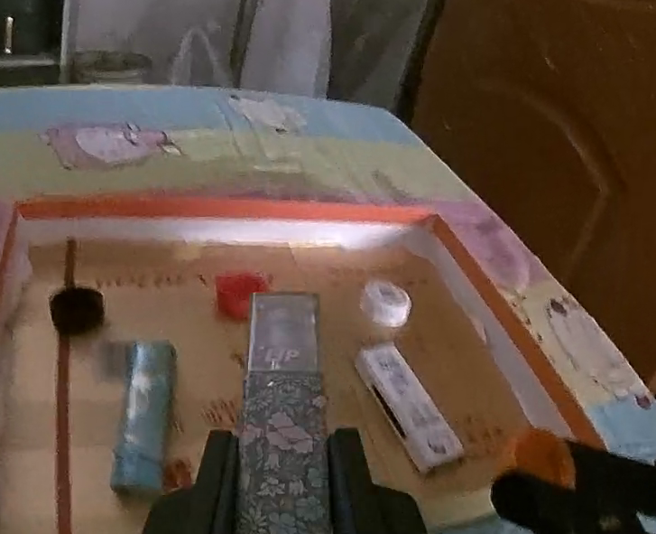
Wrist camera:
Is pixel 26,229 set back farther from the camera than pixel 474,226?
No
Range to pixel 471,401?
~30.1 cm
Report the point-to-point distance between pixel 506,367 and pixel 309,79.
~128.8 cm
depth from camera for pixel 506,367
~32.8 cm
